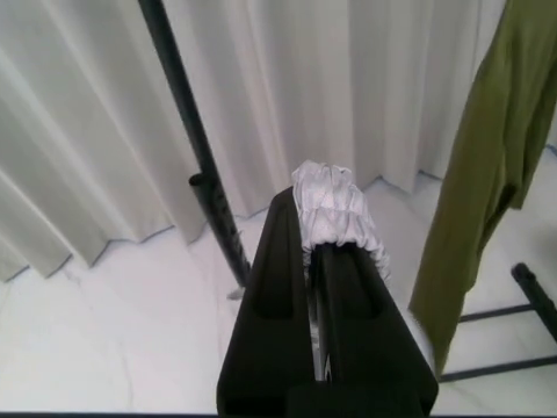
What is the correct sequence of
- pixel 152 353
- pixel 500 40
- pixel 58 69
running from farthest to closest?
pixel 152 353, pixel 58 69, pixel 500 40

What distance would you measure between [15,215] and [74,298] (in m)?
0.338

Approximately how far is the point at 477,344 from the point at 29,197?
135.4 centimetres

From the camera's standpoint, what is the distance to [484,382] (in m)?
0.932

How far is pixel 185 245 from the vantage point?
136.1cm

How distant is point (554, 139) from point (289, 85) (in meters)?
1.012

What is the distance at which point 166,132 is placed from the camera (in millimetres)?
1123

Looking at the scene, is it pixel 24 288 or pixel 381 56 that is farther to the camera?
pixel 24 288

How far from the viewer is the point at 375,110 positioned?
3.824 feet

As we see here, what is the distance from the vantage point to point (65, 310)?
48.88 inches

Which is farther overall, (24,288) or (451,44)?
(24,288)

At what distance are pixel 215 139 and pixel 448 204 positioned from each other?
0.893 meters

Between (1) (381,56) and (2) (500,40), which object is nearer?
(2) (500,40)

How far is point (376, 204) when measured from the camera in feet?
4.430

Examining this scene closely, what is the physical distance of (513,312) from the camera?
1.036 metres

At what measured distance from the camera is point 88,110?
1025 millimetres

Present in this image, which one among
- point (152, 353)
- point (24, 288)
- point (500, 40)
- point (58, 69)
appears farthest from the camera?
point (24, 288)

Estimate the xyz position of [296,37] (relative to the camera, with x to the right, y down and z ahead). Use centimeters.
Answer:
(4.7, -44.9, 98.3)

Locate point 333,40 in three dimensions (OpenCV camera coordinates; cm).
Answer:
(14.4, -44.2, 98.1)

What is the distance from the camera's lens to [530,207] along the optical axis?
4.156 feet

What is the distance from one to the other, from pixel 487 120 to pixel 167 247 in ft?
4.081

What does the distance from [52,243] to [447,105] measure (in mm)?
1416

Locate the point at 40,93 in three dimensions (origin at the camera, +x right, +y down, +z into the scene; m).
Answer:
(-0.624, -0.302, 0.958)
